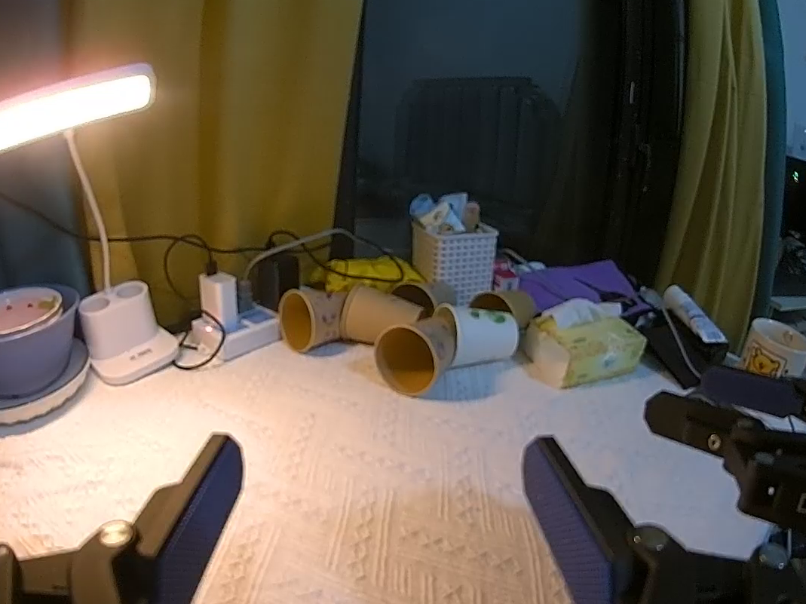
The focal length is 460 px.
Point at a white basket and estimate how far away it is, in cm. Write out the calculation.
Position in the image: (459, 261)
Endpoints: (413, 263), (493, 264)
Span in pixels = √((493 − 413)² + (264 − 263)²) = 80 px
Real span ≈ 11.6 cm
Depth = focal length × real span ÷ span in pixels = 460 × 11.6 ÷ 80 = 66.7 cm
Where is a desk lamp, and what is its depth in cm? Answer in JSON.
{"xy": [128, 346], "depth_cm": 47.4}
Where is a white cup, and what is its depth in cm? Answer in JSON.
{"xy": [769, 357], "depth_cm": 40.9}
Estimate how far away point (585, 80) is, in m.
1.028
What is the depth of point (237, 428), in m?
0.399
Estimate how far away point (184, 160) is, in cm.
48.4
